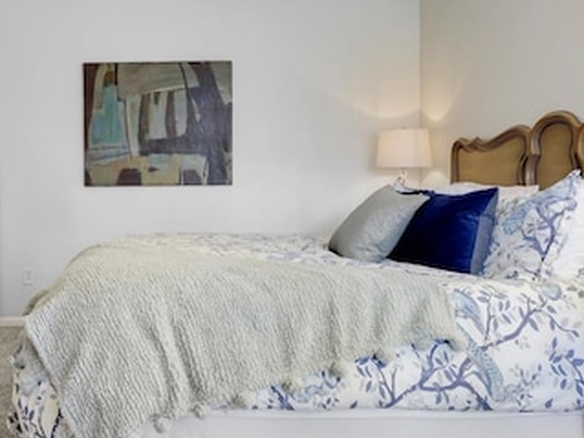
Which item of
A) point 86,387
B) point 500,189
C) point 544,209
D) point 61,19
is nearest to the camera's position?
point 86,387

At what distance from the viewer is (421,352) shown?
1.90m

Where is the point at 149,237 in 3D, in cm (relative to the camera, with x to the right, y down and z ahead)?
(-76, 10, 306)

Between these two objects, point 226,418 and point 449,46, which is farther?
point 449,46

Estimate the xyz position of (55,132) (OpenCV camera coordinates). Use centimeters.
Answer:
(-169, -62, 399)

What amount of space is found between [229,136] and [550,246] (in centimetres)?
248

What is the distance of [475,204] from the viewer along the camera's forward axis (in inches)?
99.5

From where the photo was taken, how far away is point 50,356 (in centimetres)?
166

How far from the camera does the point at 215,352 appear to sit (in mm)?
1752

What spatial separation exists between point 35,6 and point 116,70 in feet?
2.44

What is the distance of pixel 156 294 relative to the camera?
1751 millimetres

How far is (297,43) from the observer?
170 inches

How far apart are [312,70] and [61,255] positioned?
227 cm

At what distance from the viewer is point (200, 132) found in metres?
4.19

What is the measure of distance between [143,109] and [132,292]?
2610mm

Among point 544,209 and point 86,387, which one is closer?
point 86,387

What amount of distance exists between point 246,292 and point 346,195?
2732mm

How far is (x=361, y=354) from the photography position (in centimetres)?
184

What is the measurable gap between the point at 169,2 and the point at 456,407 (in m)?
3.31

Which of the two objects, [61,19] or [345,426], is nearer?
[345,426]

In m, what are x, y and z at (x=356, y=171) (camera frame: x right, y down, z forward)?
(0.44, -0.36, 4.47)

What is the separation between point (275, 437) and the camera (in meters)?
1.87

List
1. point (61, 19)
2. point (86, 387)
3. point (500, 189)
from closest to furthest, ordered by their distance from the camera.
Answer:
1. point (86, 387)
2. point (500, 189)
3. point (61, 19)
